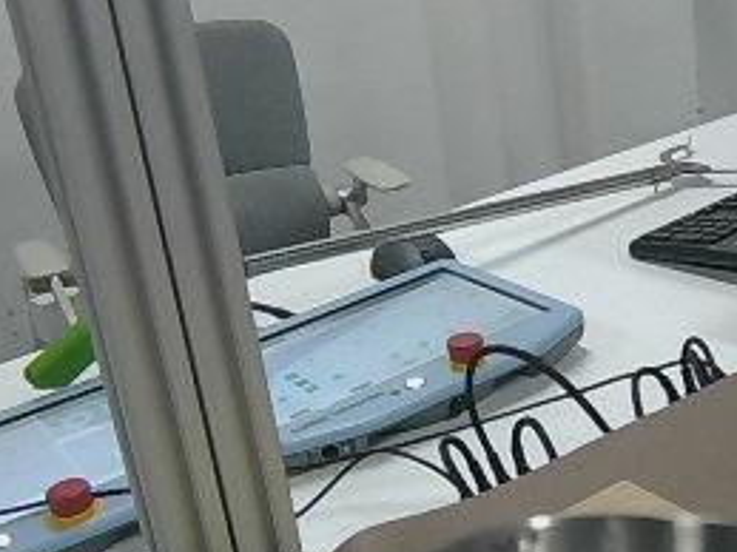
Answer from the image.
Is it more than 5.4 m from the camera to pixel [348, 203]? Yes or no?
no
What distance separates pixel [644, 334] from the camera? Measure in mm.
1087
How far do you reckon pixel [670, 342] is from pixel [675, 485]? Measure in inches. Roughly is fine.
16
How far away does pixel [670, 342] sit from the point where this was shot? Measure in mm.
1066
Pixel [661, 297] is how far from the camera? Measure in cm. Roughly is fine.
116
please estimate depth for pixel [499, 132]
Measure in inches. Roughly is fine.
111
